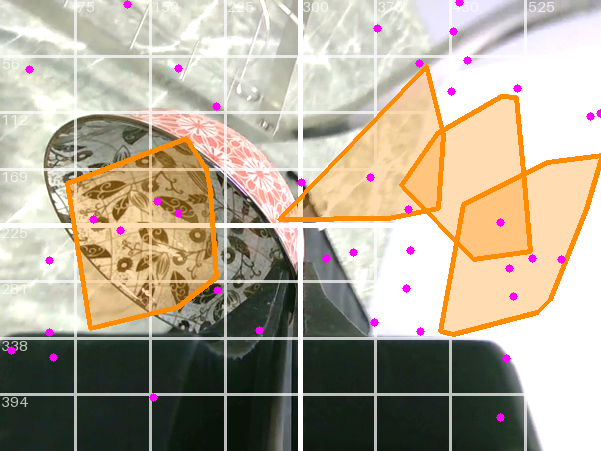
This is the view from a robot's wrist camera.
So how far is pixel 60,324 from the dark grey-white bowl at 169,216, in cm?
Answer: Just about 16.0 cm.
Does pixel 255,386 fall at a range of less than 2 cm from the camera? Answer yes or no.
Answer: no
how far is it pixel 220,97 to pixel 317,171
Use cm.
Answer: I'd say 15.1 cm.
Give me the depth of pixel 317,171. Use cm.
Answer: Around 44.5 cm.
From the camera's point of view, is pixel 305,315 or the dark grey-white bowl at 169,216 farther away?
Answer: the dark grey-white bowl at 169,216
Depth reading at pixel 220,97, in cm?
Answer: Roughly 33.9 cm.
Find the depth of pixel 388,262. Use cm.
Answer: The depth is 58.8 cm.
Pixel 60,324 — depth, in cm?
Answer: 26.6 cm or so.
